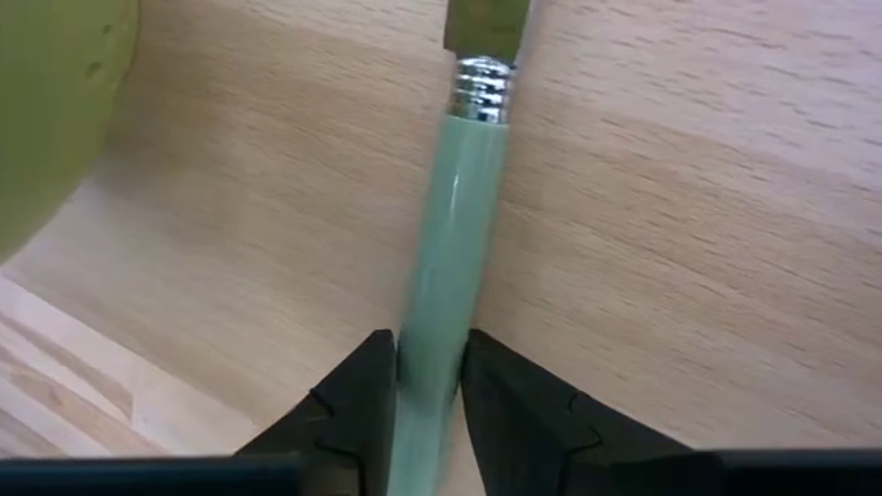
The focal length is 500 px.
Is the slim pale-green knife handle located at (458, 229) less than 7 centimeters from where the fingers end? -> yes
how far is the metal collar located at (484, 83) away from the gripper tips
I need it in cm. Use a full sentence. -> Distance from the claw tips to the metal collar located at (484, 83) is estimated at 6 centimeters.
